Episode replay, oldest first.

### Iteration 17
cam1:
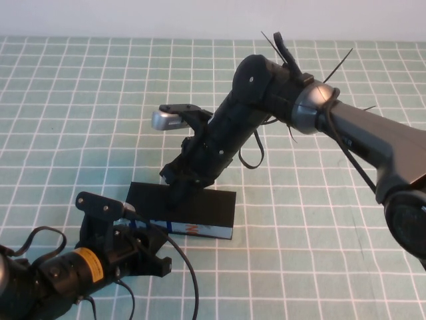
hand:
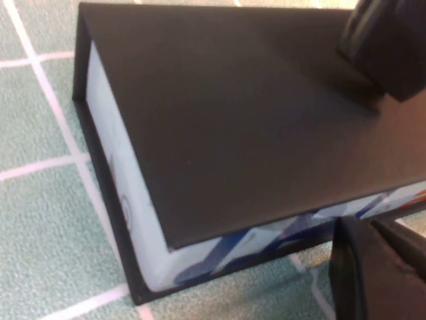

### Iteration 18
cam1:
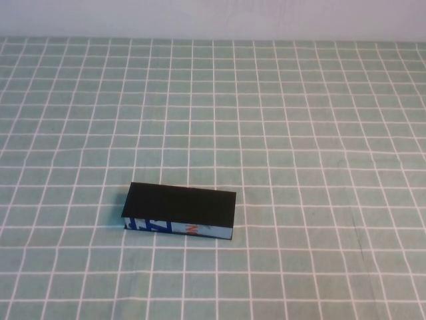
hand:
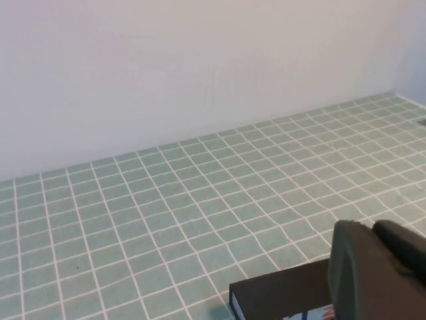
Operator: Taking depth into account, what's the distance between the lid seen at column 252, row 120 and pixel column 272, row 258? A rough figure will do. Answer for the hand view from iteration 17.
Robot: 48 millimetres.
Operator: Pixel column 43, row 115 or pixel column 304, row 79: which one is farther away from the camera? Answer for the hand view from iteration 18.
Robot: Pixel column 304, row 79.
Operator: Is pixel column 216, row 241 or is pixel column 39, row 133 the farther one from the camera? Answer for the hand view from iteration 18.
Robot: Pixel column 39, row 133.
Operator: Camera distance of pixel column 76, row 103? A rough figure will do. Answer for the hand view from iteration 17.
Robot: 127 millimetres.
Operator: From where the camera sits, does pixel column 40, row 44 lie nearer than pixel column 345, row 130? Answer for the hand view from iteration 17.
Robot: No.
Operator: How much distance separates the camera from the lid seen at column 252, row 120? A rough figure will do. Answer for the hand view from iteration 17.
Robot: 95 millimetres.
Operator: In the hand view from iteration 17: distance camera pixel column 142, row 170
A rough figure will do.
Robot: 81 millimetres.
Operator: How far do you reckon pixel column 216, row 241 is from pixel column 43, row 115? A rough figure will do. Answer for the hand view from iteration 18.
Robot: 373 millimetres.
